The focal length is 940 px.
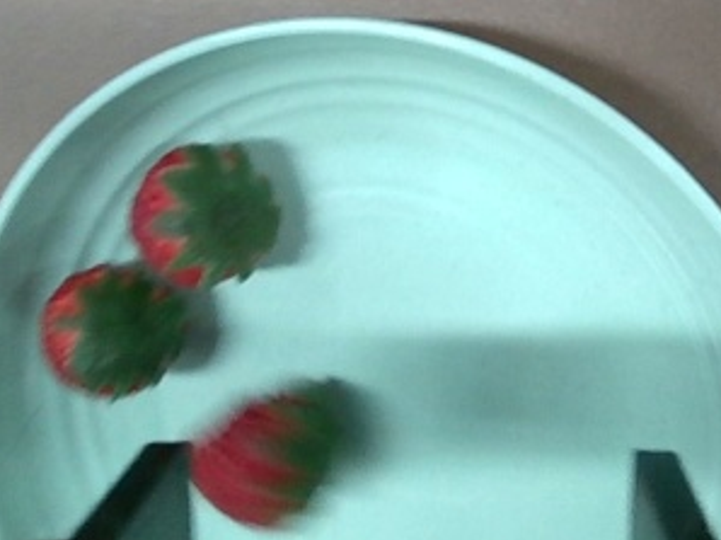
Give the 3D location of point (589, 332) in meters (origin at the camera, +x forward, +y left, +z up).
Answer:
(0.204, -0.050, -0.014)

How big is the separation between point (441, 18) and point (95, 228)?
9.6 cm

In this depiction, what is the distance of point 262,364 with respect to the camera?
23.6 cm

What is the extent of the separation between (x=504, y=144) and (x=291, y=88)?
0.159ft

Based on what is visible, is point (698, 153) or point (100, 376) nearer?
point (698, 153)

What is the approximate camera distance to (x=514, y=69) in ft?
0.565

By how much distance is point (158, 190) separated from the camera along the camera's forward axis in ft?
0.660

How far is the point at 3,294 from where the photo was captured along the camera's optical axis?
0.235 meters

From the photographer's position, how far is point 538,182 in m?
0.197

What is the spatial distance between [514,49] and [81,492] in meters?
0.157

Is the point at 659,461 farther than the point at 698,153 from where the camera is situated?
No

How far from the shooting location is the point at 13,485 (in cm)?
25.2

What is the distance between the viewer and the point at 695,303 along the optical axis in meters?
0.189

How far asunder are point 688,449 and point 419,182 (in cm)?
8.2

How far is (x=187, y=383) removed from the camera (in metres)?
0.245

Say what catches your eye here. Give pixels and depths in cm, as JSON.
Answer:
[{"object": "plate", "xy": [656, 301], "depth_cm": 19.5}]

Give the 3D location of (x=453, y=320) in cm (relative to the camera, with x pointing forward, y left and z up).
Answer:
(21.6, -2.2, -1.1)

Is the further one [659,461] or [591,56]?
[591,56]
